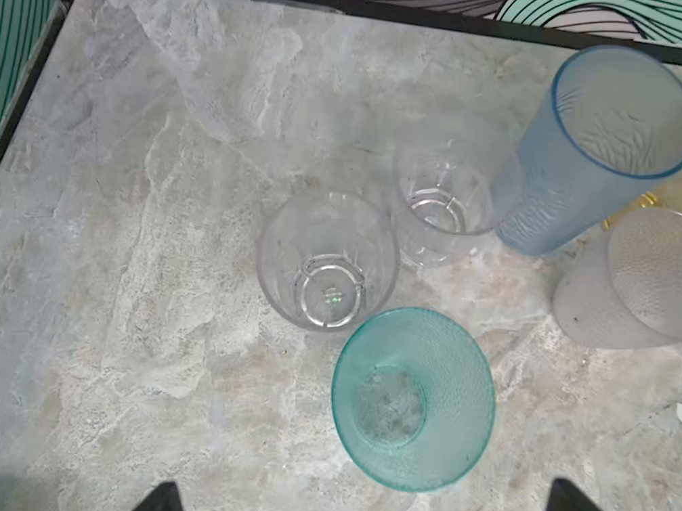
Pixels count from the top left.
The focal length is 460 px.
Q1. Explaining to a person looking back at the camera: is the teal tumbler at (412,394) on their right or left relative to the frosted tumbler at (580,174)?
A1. right

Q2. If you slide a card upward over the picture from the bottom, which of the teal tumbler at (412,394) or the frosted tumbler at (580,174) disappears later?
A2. the frosted tumbler

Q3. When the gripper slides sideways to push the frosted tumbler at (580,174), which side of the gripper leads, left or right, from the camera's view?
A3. right

